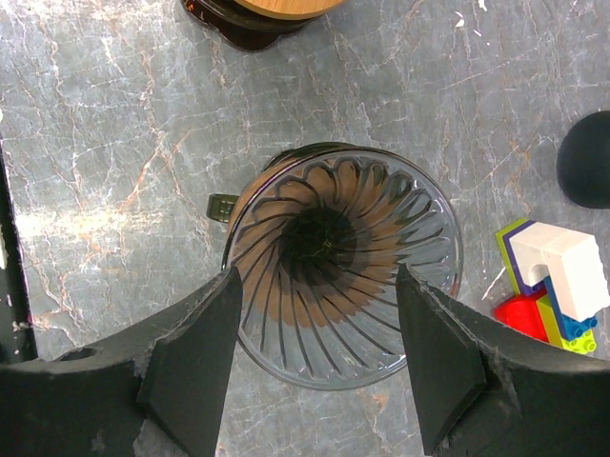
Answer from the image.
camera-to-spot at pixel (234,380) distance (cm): 34
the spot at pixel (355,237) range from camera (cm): 22
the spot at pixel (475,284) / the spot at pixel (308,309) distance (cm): 23
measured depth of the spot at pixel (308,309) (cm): 21
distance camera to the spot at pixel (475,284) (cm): 37
